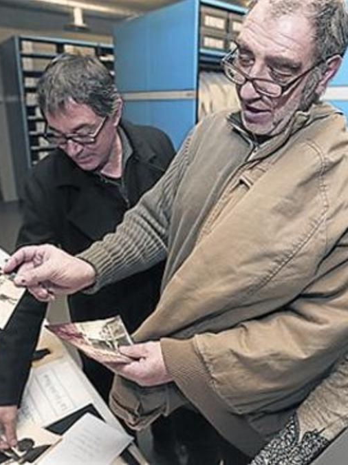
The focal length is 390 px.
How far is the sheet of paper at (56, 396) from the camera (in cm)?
92.5
